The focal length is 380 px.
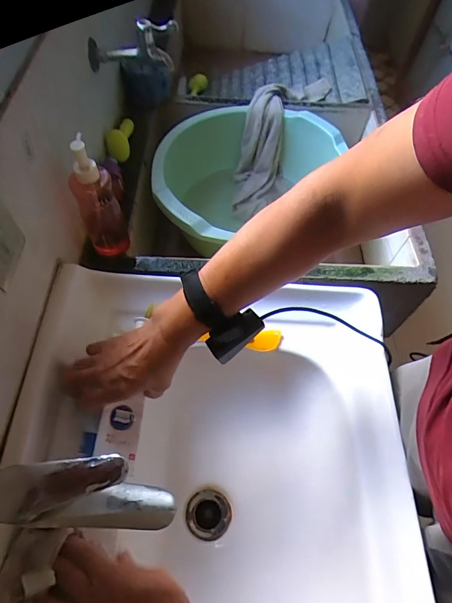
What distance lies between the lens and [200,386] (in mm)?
555

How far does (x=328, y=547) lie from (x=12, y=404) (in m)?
0.416

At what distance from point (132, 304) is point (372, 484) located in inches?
15.67

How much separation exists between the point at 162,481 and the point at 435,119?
53.7 cm

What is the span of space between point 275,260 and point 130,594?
333 mm

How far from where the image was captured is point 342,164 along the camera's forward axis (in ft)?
1.037

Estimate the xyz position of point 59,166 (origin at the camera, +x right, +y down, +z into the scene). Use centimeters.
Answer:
(-21.2, -17.1, 48.2)

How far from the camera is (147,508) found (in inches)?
12.91

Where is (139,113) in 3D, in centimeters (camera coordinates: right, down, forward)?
(-17.0, -37.1, 74.6)

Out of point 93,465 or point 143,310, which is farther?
point 143,310

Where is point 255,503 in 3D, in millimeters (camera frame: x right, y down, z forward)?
(41, 286, 535)

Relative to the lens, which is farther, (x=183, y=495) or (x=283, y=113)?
(x=283, y=113)

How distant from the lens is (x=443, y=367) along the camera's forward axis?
0.376m

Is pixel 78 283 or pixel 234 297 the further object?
pixel 78 283

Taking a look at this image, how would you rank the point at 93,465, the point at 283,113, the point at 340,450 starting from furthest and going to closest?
the point at 283,113 → the point at 340,450 → the point at 93,465

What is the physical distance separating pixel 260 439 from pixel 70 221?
419mm

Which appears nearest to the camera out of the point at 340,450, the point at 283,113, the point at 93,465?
the point at 93,465

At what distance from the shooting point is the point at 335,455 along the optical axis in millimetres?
516

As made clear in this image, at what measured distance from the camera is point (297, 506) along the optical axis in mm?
514

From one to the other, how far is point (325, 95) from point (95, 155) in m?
0.594

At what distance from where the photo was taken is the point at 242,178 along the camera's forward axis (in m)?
0.916

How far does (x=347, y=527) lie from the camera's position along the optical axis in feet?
1.556

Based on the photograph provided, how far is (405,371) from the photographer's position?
20.29 inches
